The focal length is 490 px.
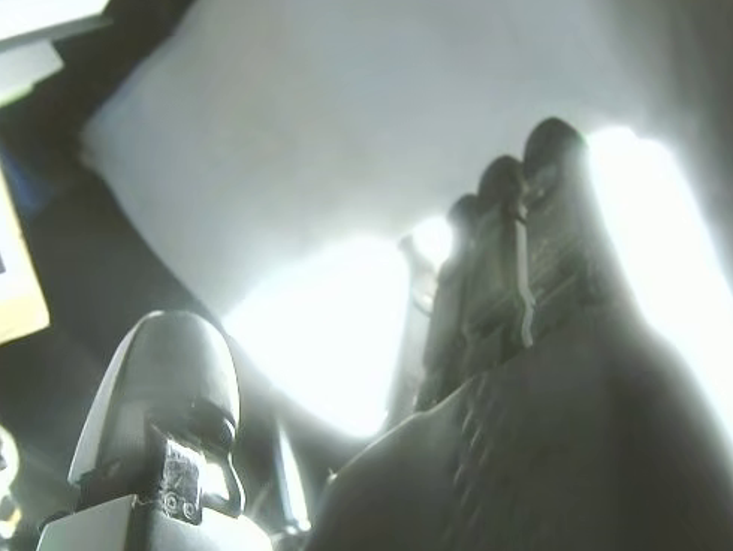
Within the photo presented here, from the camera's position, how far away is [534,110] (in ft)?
0.89

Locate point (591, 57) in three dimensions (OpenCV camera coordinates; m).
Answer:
(0.111, -0.107, 0.243)

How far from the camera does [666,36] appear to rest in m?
0.23

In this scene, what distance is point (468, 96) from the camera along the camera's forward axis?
289mm

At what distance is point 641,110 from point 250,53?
0.26 m

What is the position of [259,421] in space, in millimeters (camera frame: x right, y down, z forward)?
(-140, 193, 653)

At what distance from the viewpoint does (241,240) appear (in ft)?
1.56

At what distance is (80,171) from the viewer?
54.4 cm

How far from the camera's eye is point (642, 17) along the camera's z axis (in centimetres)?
22.7

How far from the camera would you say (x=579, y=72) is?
0.820 ft

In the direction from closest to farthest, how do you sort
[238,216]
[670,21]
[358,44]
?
[670,21] → [358,44] → [238,216]

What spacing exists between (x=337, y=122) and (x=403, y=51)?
0.07m

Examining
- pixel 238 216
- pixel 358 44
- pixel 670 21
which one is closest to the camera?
pixel 670 21

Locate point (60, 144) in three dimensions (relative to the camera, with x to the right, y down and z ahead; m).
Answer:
(-0.290, -0.123, 0.517)

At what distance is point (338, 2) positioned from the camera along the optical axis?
309mm

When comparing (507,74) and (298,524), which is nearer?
(507,74)

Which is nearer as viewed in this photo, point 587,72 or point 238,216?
point 587,72

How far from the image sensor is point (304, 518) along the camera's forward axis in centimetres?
59.9

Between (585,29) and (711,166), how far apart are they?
0.326 feet

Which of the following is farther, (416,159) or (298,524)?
(298,524)

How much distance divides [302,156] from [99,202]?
0.29 meters

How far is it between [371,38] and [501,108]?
8.9 cm

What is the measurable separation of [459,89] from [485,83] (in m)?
0.02
